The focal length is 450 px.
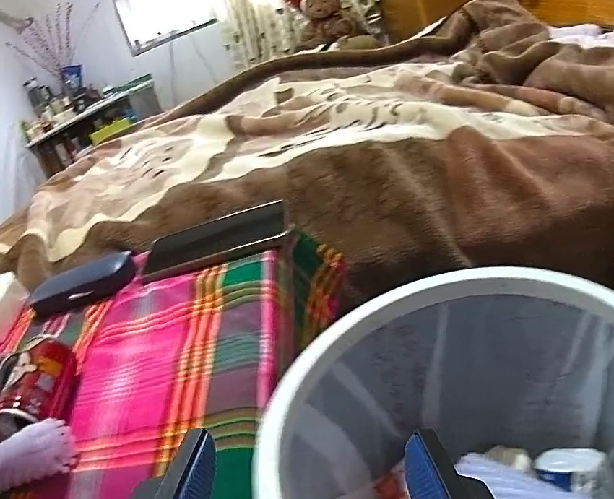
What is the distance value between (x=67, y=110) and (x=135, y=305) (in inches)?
94.90

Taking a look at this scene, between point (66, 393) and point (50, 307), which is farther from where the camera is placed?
point (50, 307)

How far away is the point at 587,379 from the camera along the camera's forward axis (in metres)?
0.242

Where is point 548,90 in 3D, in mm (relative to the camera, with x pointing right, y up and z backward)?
(453, 324, -730)

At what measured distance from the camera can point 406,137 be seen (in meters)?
0.649

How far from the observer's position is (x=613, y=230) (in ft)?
1.762

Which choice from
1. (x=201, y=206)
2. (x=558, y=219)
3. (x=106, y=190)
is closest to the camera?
(x=558, y=219)

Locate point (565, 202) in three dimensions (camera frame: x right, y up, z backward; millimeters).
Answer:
(355, 79, -545)

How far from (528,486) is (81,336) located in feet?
1.264

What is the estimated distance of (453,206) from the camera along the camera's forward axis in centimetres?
58.1

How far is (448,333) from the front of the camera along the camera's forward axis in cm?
28.9

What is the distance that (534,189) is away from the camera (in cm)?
56.0

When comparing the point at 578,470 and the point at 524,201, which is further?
the point at 524,201

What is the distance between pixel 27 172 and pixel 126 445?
2.430m

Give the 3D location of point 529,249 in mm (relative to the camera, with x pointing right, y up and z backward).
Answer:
(298, 10, -553)

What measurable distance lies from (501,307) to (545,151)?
16.66 inches

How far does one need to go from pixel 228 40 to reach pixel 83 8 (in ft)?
3.137

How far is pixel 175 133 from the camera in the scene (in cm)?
135.3

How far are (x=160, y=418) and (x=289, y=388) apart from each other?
89 mm

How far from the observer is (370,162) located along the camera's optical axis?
2.053 feet

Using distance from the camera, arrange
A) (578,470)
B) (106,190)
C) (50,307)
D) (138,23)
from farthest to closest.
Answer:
(138,23), (106,190), (50,307), (578,470)

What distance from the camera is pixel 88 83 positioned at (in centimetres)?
242.6

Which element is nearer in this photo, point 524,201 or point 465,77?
point 524,201
